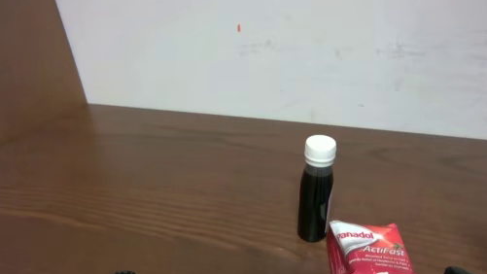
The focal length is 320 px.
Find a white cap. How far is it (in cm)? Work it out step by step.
Position in the image: (320, 153)
Endpoints: (304, 151), (335, 151)
Span in the image = 335 - 304 = 31 px
True span ≈ 2.9 cm
Distance from the camera = focal length * true span / span in the image = 320 * 2.9 / 31 = 29.9 cm
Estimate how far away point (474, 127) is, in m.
0.562
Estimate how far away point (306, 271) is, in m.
0.311
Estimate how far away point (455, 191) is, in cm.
43.4
